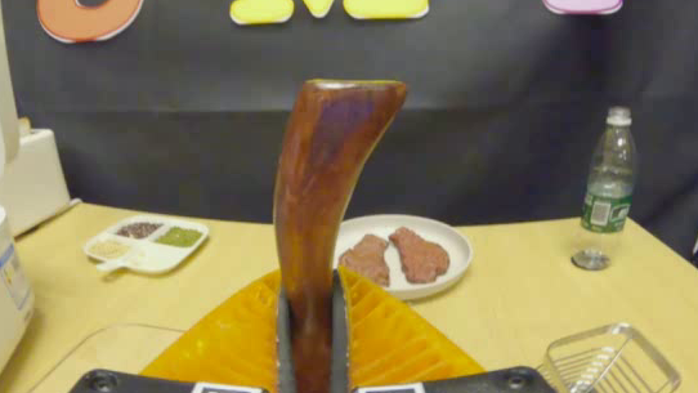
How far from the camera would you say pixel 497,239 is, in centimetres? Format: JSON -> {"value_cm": 57.7}
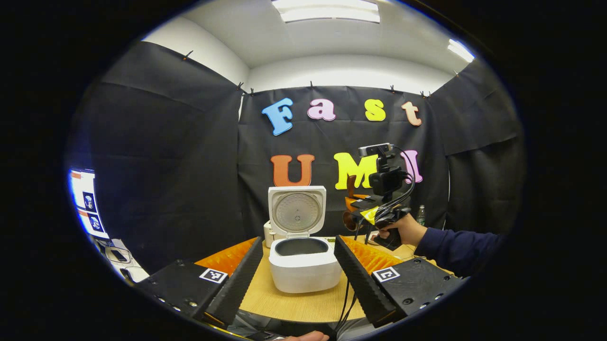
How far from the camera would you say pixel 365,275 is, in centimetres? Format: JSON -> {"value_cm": 7.0}
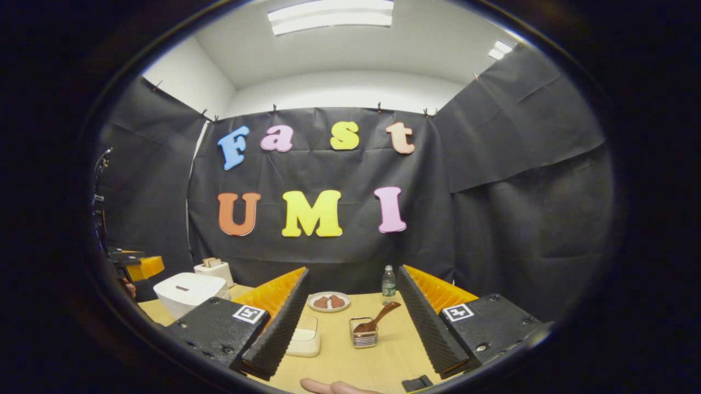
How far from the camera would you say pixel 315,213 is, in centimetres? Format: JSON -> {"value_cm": 97.4}
